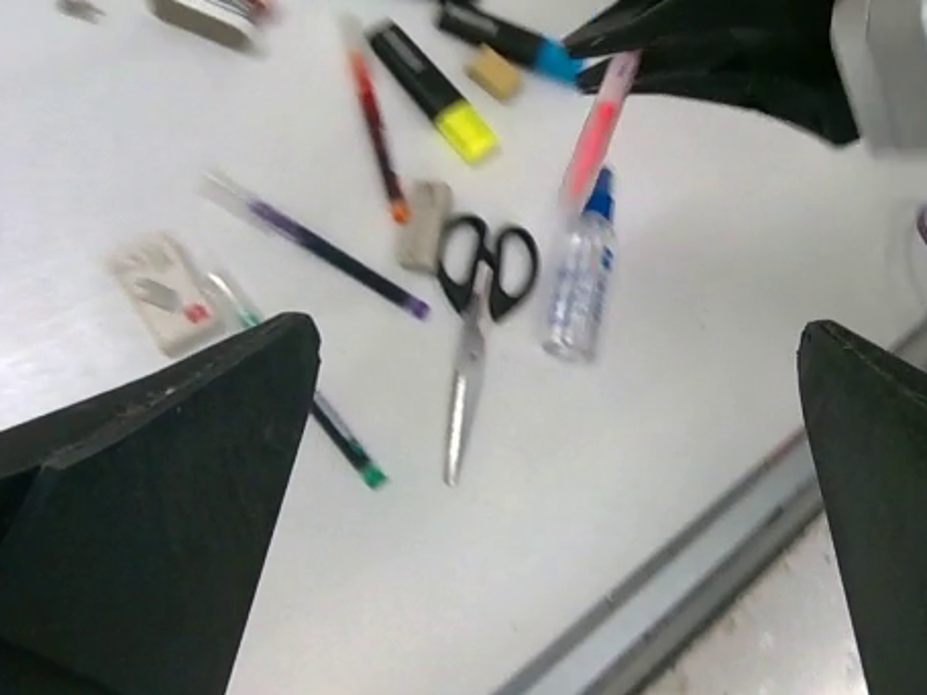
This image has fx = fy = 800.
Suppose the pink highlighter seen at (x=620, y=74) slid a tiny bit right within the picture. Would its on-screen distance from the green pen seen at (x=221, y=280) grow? Yes.
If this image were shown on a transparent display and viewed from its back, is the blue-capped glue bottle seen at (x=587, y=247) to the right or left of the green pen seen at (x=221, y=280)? Left.
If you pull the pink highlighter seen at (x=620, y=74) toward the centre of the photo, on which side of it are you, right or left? Left.
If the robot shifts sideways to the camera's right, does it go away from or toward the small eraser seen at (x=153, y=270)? Away from.
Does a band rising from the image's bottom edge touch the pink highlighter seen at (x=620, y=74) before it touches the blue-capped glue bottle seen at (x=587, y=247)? No.
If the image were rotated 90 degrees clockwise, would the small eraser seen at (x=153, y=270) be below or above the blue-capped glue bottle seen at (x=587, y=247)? Above.
